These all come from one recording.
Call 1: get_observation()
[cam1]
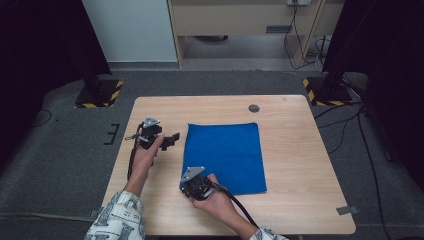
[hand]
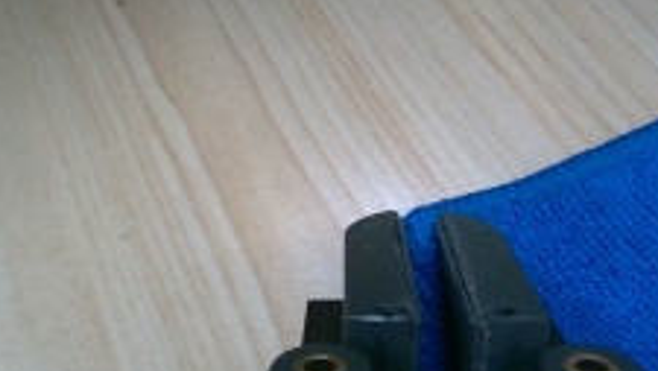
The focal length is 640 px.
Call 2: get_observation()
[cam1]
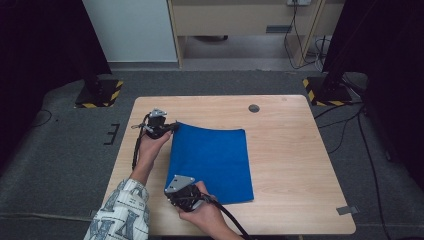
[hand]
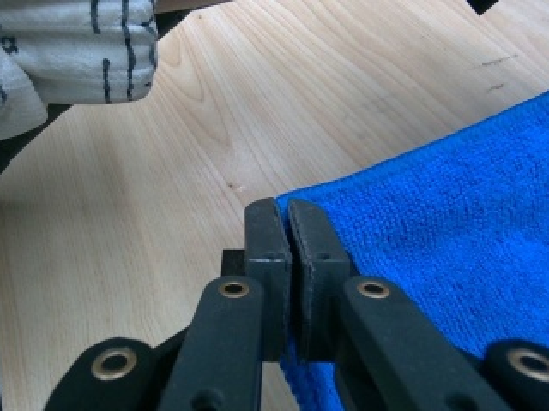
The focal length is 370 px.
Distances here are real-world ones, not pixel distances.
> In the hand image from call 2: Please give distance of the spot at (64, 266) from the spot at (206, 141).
0.096 m.
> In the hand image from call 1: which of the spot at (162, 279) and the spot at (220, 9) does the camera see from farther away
The spot at (220, 9).
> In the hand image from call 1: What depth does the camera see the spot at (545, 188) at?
0.111 m.
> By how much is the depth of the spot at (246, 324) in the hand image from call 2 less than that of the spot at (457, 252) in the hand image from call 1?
0.029 m.
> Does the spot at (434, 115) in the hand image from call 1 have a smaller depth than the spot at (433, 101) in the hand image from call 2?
Yes.
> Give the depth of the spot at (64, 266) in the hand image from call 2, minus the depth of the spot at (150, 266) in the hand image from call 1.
0.034 m.
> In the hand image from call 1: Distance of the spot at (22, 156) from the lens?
0.143 m.
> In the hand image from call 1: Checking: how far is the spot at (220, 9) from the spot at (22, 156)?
0.057 m.
